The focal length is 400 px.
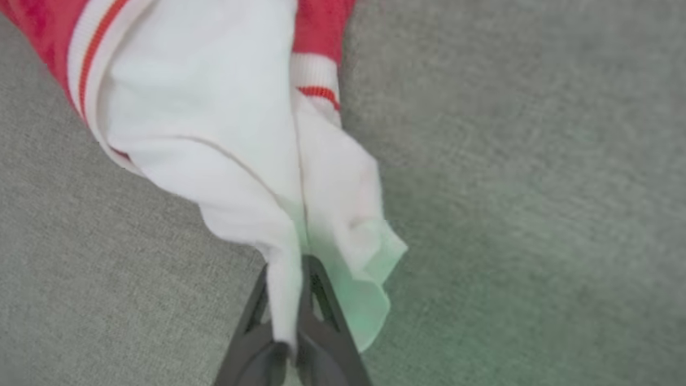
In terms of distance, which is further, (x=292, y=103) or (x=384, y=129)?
(x=384, y=129)

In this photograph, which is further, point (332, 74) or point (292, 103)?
point (332, 74)

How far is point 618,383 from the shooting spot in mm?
129

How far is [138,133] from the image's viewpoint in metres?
0.105

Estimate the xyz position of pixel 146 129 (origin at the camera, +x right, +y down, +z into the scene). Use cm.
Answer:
(-5.4, -1.8, 10.5)

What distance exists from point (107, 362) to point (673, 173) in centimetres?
19.8

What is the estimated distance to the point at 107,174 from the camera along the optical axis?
5.56 inches

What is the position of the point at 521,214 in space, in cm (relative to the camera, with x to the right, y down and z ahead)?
(5.3, 0.7, 13.2)

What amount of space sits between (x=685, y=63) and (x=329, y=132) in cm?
10.9

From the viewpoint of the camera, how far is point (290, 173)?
0.103 meters

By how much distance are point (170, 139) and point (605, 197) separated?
127mm

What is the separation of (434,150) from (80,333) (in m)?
0.147

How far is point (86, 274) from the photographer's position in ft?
0.464

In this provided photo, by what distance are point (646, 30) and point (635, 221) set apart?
58mm

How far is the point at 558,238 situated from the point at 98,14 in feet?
0.485

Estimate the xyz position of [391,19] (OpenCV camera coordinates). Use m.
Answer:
(0.015, -0.057, 0.137)

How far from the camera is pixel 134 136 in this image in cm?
10.6

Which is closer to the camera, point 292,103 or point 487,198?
point 292,103

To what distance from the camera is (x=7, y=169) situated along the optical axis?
0.145m

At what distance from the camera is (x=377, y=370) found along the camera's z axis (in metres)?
0.133

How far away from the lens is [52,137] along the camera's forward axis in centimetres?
14.4
